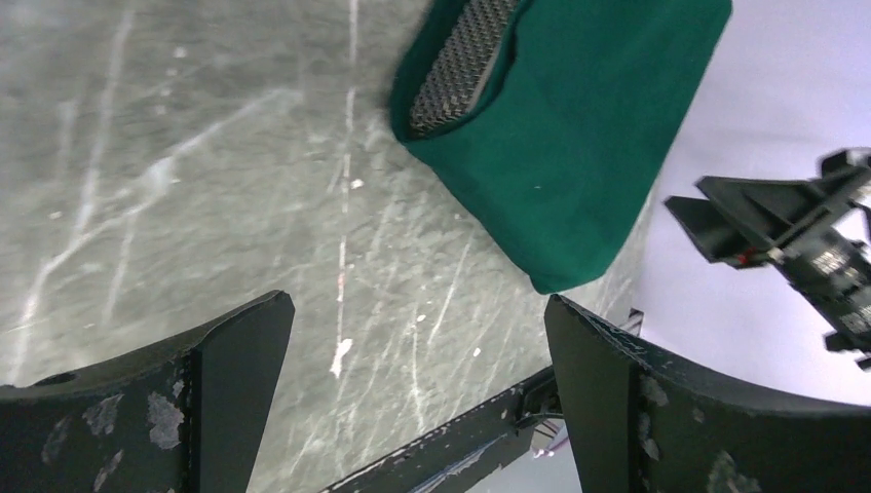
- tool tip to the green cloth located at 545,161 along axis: 16.7cm
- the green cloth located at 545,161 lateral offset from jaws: Right 8.4cm
